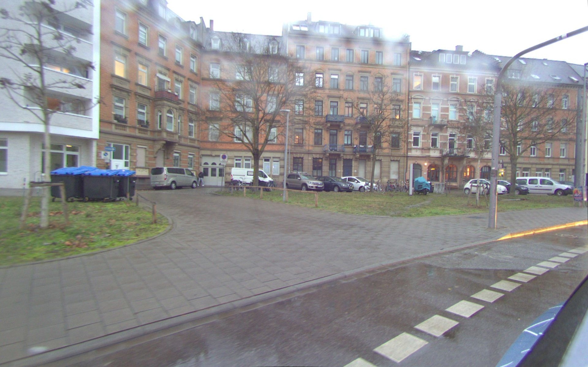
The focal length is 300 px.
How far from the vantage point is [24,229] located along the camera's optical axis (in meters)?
6.46

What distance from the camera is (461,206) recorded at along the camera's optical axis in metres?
15.9

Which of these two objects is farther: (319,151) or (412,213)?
(319,151)

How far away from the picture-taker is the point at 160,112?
2984cm

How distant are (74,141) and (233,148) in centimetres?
1657

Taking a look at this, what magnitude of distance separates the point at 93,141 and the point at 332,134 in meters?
25.6

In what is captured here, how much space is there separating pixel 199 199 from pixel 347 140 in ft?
87.4

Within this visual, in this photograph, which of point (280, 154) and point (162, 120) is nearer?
point (162, 120)

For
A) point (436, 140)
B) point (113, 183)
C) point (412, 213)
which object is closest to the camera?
point (412, 213)

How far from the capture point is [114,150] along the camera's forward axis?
2395 cm

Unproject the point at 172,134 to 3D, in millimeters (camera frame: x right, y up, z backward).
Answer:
(-11840, 4438, -30636)

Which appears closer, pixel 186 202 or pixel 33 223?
pixel 33 223

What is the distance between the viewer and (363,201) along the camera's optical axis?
55.4ft

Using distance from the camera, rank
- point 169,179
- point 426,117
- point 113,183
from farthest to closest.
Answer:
point 426,117, point 169,179, point 113,183

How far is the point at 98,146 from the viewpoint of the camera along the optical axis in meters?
24.4

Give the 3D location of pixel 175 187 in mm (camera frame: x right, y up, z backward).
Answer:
(-10203, -642, -27048)

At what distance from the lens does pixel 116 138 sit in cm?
2588

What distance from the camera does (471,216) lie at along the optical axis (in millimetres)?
11998

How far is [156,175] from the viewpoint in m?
26.3

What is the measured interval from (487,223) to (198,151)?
3191 cm

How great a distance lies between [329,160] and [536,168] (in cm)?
2828

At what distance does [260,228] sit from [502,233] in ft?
23.1

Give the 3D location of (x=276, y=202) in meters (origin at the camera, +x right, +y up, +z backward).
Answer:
(-0.66, -1.06, -15.06)
